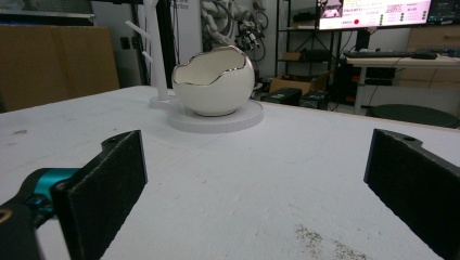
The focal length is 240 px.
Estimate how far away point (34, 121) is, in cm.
43.4
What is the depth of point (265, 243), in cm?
16.2
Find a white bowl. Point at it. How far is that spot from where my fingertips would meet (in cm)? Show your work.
Where the fingertips would meet: pixel (248, 143), depth ≈ 11.2 cm
White bowl: pixel (212, 70), depth ≈ 42.7 cm
Ahead = object depth - fingertip depth = 42.7 - 11.2 = 31.5 cm
Right of the fingertips ≈ -4.1 cm
Down from the fingertips ≈ -11.3 cm
Distance = sqrt(ahead^2 + right^2 + down^2) = sqrt(31.5^2 + (-4.1)^2 + (-11.3)^2) = 33.7 cm
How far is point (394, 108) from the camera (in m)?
1.035
